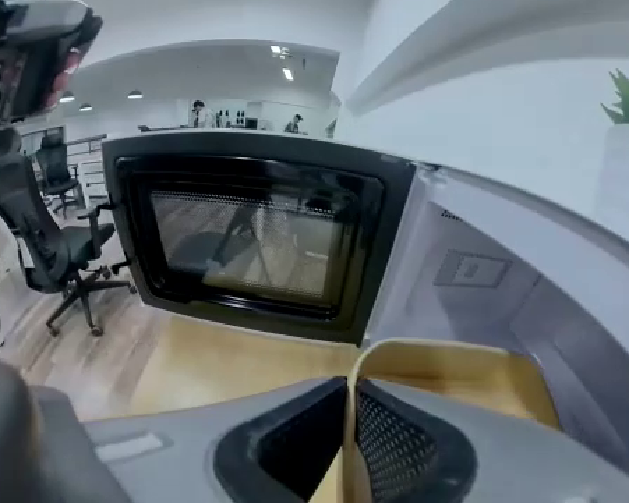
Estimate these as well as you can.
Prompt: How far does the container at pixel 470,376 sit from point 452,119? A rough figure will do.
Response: 77 centimeters

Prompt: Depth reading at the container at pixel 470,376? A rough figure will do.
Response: 11 centimeters

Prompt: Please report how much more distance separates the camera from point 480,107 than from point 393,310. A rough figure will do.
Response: 17 centimeters

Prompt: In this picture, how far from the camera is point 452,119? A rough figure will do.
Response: 55 centimeters

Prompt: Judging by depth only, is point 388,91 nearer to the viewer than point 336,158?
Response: no

